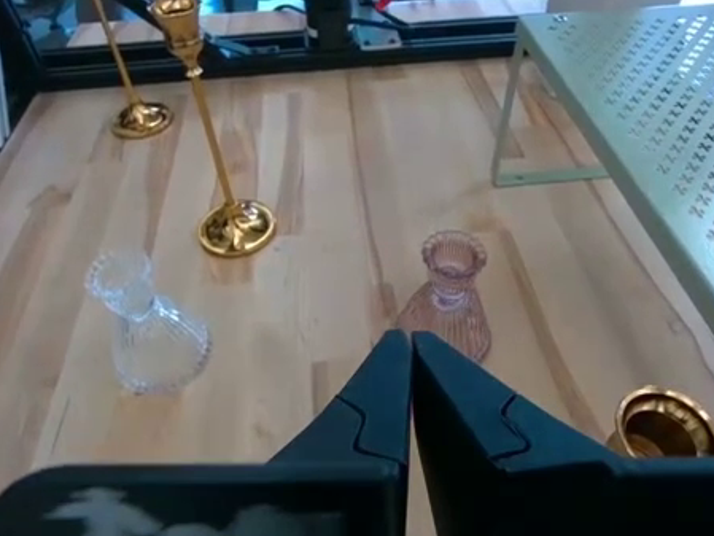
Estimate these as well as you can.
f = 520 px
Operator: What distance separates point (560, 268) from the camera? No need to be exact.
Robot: approx. 41cm
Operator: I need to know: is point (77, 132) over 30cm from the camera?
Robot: yes
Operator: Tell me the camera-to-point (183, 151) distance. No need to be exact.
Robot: approx. 54cm
